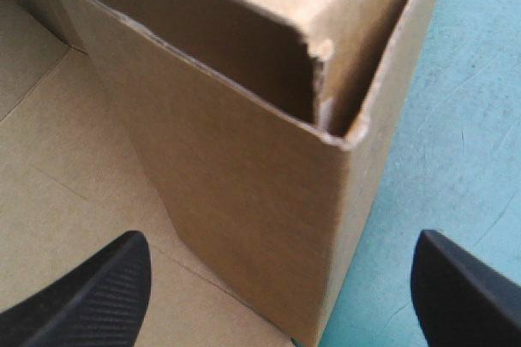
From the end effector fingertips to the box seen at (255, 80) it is 5.5 cm.
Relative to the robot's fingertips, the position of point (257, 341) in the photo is lower.
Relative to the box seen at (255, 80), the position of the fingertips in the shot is lower.
